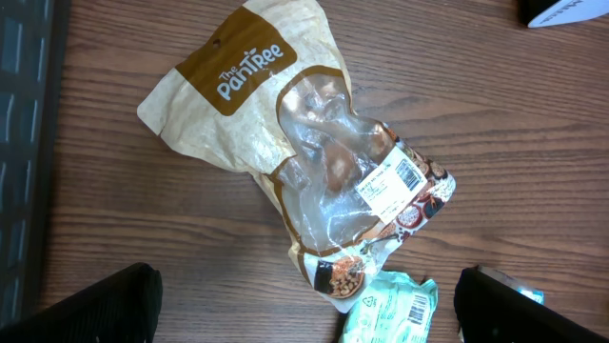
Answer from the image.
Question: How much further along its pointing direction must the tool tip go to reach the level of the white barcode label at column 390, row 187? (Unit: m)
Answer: 0.133

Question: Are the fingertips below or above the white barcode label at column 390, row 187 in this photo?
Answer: below

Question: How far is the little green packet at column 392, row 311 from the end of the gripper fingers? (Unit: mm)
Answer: 197

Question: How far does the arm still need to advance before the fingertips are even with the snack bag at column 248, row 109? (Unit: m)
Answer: 0.126

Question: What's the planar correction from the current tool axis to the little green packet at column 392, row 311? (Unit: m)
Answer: right 0.074, down 0.146

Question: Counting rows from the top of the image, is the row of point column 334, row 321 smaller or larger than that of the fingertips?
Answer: larger

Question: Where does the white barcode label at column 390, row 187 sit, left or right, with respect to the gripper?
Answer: right

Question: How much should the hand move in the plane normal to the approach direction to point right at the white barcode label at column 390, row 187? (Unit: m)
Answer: right 0.065, down 0.040

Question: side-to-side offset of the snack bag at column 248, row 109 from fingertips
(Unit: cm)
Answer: left 3.6

